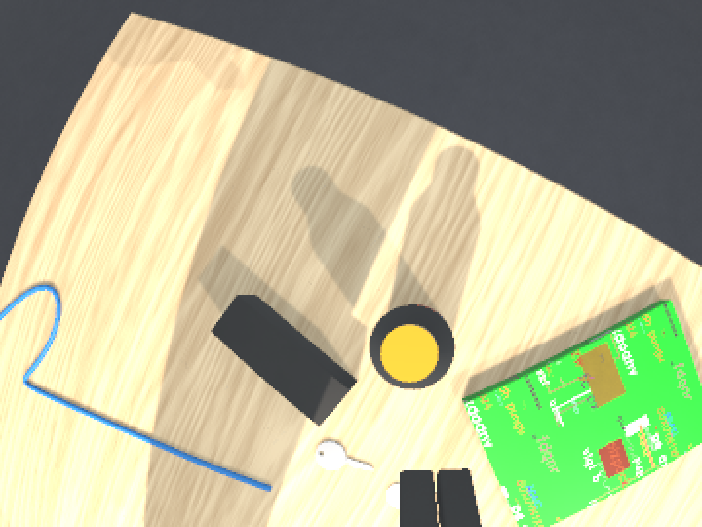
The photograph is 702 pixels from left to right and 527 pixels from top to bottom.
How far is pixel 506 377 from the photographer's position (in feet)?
1.114

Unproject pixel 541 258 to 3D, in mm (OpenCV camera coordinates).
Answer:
(144, -4, 342)

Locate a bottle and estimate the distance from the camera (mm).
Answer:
(412, 346), 243 mm

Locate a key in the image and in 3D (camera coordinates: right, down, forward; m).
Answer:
(336, 457), at (-0.013, 0.151, 0.353)

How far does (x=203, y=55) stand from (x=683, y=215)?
133.7cm

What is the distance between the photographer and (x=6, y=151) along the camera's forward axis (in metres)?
1.588

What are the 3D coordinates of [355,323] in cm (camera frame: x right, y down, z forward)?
(0.4, 4.5, 36.2)

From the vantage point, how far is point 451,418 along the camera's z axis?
34.4 cm

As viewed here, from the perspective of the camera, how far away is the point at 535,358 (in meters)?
0.337

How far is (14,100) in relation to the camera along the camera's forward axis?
1.609 meters

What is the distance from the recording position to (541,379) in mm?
318

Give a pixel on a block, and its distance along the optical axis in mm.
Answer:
[283, 358], 328 mm

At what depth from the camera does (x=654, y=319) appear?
306mm

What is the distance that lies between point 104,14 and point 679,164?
83.58 inches

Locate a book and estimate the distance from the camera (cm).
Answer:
[593, 418], 30.8 cm

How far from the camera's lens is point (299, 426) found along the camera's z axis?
1.190 ft
